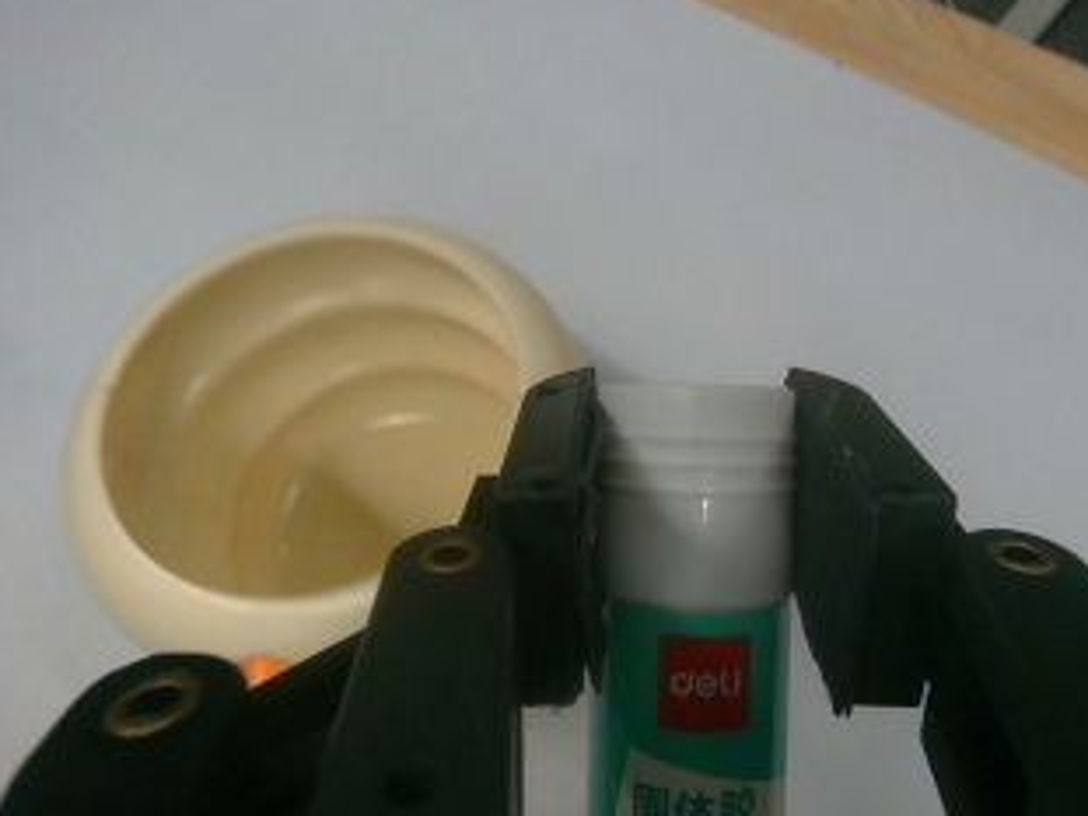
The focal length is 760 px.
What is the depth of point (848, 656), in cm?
7.7
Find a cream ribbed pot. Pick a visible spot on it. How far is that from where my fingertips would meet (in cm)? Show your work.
Where the fingertips would meet: at (674, 439), depth ≈ 11.2 cm
Cream ribbed pot: at (309, 432), depth ≈ 21.7 cm
Forward = object depth - fingertip depth = 21.7 - 11.2 = 10.5 cm
Right of the fingertips ≈ -9.6 cm
Down from the fingertips ≈ 0.4 cm
Distance = √(forward² + right² + down²) = √(10.5² + (-9.6)² + 0.4²) = 14.2 cm
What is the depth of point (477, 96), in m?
0.322
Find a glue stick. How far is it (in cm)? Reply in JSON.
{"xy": [697, 569], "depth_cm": 8.9}
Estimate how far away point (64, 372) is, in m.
0.258
